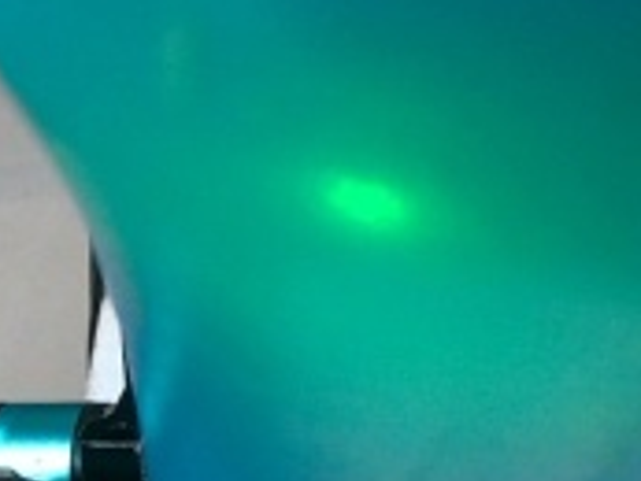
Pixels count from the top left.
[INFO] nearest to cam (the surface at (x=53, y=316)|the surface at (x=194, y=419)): the surface at (x=194, y=419)
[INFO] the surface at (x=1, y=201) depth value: 1678 mm
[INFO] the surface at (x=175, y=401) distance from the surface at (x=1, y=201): 1747 mm
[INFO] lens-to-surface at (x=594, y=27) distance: 44 mm
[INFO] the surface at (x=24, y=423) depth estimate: 86 mm
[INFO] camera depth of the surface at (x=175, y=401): 62 mm
